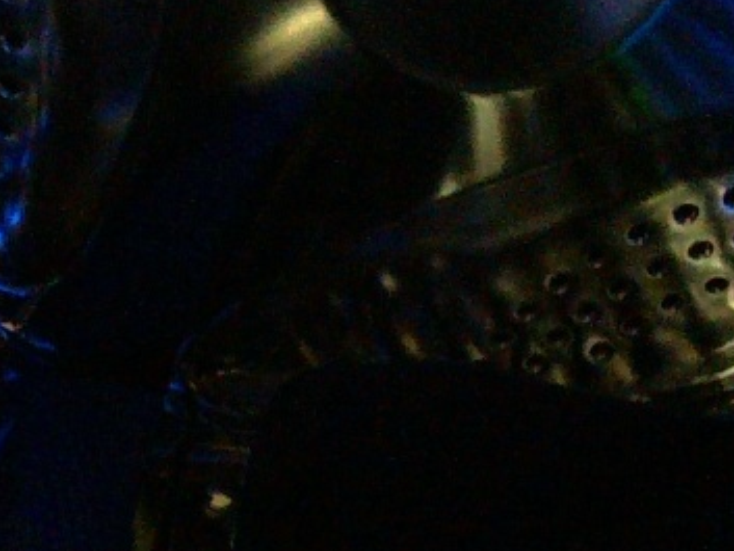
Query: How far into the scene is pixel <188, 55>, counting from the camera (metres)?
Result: 0.259 m
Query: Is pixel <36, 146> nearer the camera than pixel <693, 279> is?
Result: Yes
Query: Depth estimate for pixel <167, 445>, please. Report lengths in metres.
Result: 0.344 m
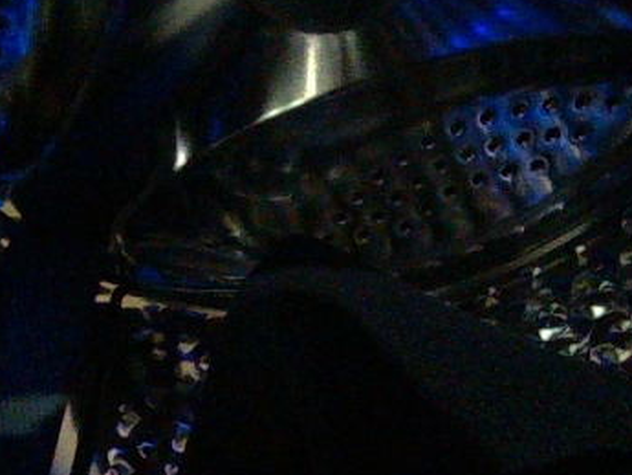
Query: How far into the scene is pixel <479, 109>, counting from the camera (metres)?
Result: 0.448 m
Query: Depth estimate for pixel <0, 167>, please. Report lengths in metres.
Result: 0.398 m
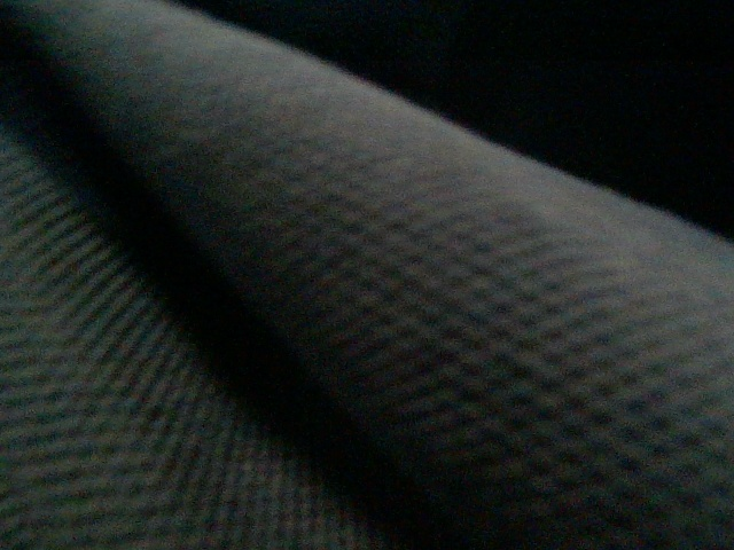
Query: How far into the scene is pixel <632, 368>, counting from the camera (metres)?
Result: 0.046 m
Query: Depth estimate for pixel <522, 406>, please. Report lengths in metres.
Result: 0.047 m
